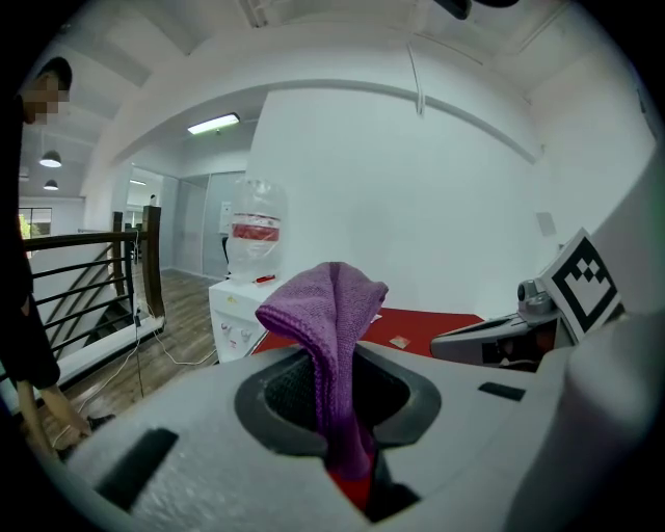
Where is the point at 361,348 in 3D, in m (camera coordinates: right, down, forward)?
(0.018, 0.052, 0.090)

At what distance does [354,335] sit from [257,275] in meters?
0.636

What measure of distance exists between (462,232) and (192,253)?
4901 mm

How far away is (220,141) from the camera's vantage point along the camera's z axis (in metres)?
2.628

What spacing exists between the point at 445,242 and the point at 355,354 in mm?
963

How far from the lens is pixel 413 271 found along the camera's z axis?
82.2 centimetres

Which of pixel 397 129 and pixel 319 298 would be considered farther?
pixel 397 129

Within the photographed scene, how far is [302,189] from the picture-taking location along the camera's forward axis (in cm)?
81.2

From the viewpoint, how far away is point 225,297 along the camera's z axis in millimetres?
581

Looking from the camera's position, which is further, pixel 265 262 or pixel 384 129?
pixel 384 129

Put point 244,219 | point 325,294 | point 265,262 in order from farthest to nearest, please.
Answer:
point 265,262, point 244,219, point 325,294

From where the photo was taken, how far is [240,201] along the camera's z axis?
54.9 centimetres

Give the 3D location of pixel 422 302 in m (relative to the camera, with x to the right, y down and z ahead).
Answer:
(0.526, 0.221, 0.837)

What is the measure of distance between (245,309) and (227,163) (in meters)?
3.949

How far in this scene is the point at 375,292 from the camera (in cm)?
10.9

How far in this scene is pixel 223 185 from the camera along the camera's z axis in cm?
292.0

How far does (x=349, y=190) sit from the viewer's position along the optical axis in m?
0.796

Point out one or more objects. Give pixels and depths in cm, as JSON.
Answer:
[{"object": "cloth", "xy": [327, 312], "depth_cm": 9.5}]
